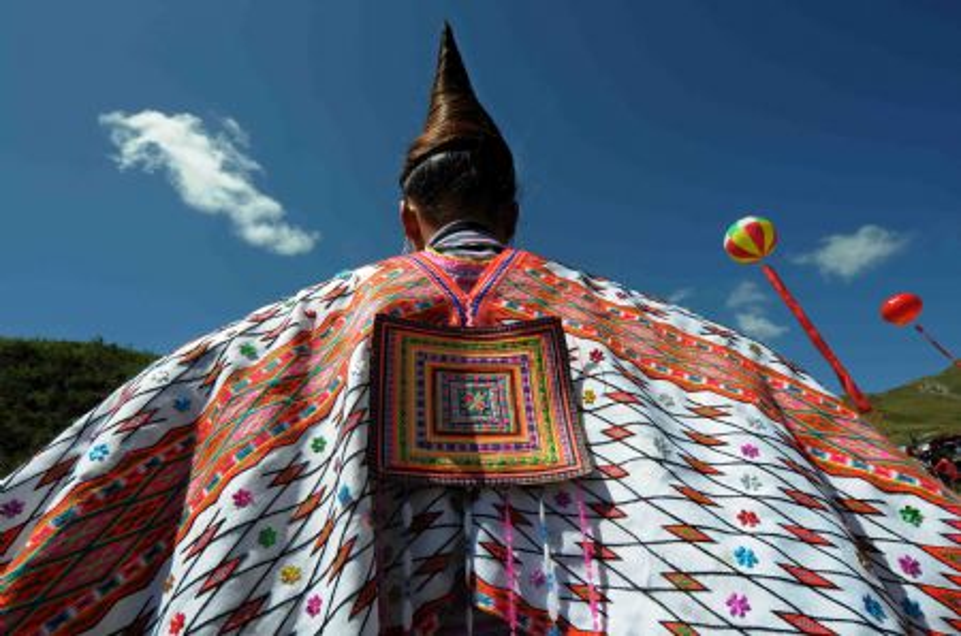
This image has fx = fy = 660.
**Question:** how wide would u say the square embroidered back panel is
a) 154 mm
b) 250 mm
c) 405 mm
**Answer:** b) 250 mm

**Question:** what depth is the square embroidered back panel at
a) 772 mm
b) 6446 mm
c) 1566 mm
d) 3177 mm
**Answer:** a) 772 mm

